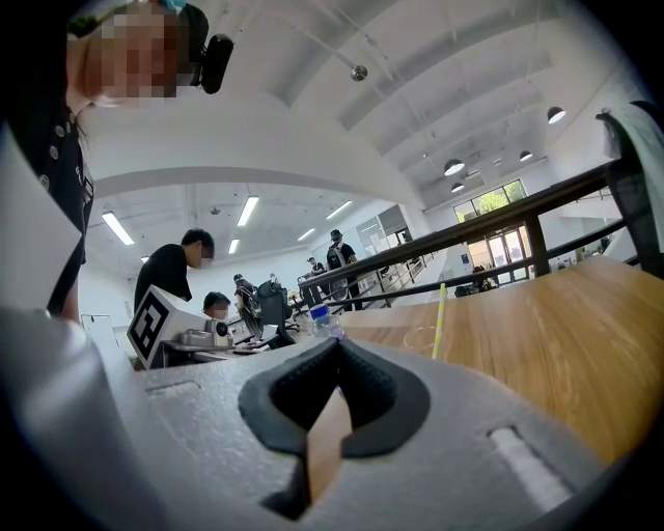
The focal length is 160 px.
camera-to-pixel (421, 129) distance: 2.93 m
depth at pixel (331, 164): 2.16 m
pixel (307, 131) vs pixel (281, 204) nearer camera: pixel (307, 131)
depth order pixel (360, 179) vs pixel (331, 145) - farther: pixel (360, 179)
pixel (350, 176) depth: 2.42 m
